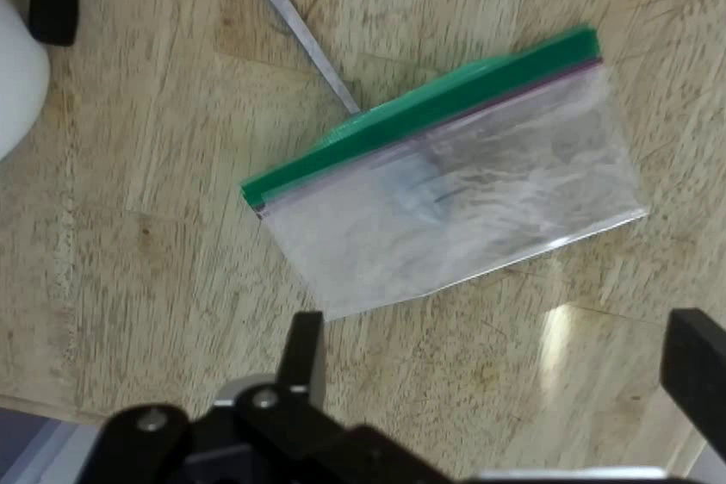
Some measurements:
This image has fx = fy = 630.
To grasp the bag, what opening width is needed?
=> 3.7 inches.
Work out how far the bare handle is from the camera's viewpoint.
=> 10.7 inches.
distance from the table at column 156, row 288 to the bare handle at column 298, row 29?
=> 6.2 inches.
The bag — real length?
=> 6.5 inches.
